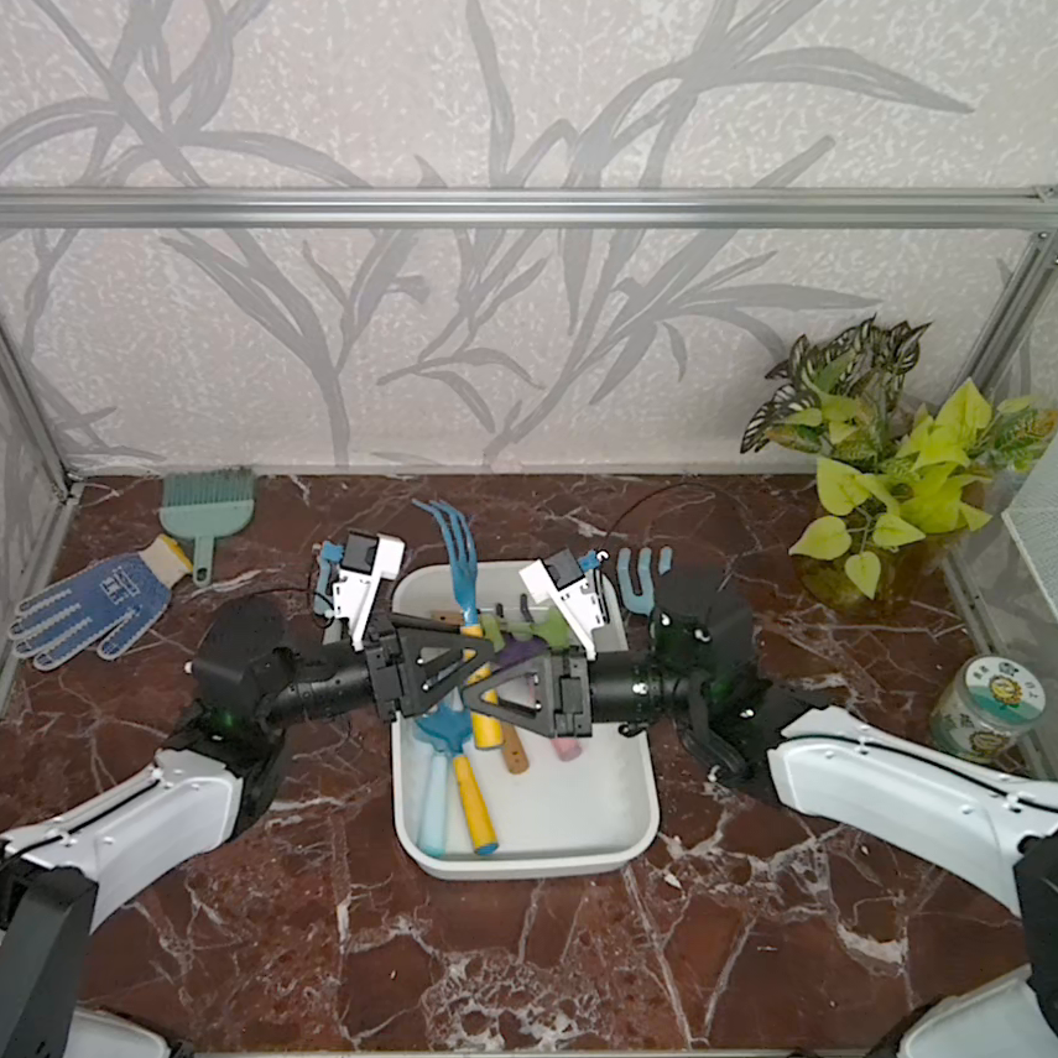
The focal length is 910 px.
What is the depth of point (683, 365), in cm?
115.0
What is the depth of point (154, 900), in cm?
87.3
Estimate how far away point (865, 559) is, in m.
0.893
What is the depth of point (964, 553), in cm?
119.0
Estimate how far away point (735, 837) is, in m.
0.912
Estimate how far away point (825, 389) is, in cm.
101.9
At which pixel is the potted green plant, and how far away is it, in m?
(901, 477), 0.902 m
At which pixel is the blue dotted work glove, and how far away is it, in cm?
(123, 595), 109.9 cm
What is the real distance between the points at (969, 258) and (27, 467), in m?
1.178
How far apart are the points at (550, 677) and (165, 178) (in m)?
0.667
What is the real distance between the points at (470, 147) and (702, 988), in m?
0.843
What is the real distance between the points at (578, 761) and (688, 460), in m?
0.503
